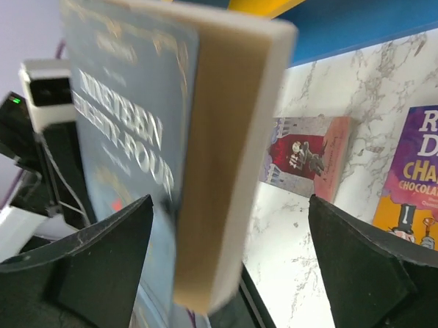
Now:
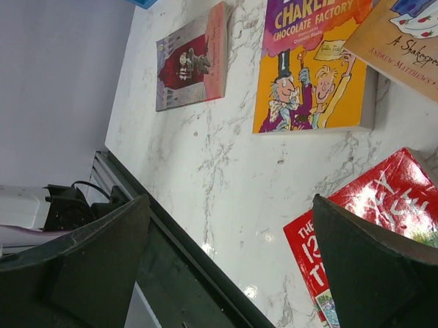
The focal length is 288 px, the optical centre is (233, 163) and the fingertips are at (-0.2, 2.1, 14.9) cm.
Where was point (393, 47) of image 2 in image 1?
out of view
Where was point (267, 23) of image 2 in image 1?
[395, 165]
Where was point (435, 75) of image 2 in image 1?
out of view
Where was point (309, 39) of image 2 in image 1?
out of view
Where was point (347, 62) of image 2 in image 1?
out of view
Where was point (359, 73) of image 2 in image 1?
out of view
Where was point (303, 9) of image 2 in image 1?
out of view
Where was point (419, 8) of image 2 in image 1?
out of view
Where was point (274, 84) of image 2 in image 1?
[391, 232]
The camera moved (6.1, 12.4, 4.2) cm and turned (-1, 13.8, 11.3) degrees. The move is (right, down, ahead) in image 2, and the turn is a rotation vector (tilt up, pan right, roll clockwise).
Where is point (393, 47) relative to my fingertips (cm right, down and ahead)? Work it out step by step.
Match in image 1: out of view, so can't triangulate
Depth ≈ 20.0 cm
Right of the camera ≈ 11.2 cm
Down from the camera ≈ -8.2 cm
Offset = (right, down, depth) − fingertips = (11.2, -8.2, 20.0) − (-0.2, 2.1, 14.9) = (11.4, -10.3, 5.1) cm
If I closed now, would that point be between the fingertips? no
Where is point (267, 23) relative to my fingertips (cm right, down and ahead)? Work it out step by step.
Match in image 1: (395, 165)
Lens distortion: small
With the camera's turn undone = (395, 165) rotated by (1, -13.8, -11.3) degrees = (311, 138)
Disparity in y = 138 − 23 = 115 px
Pixels from centre = 138 − 163 = -25 px
Depth = (focal length × move down − pixels from centre × move ahead) ÷ disparity = (288 × 12.4 − (-25) × 4.2) ÷ 115 = (3571.2 − (-105)) ÷ 115 = 3676.2 ÷ 115 = 32.0 cm
Right of the camera = (x − centre x) × depth ÷ focal length = (267 − 233) × 32.0 ÷ 288 = 3.8 cm
Down from the camera = (y − centre y) × depth ÷ focal length = (23 − 163) × 32.0 ÷ 288 = -15.6 cm
Offset = (right, down, depth) − fingertips = (3.8, -15.6, 32.0) − (-0.2, 2.1, 14.9) = (4.0, -17.7, 17.1) cm
If I closed now, would that point be between the fingertips? no
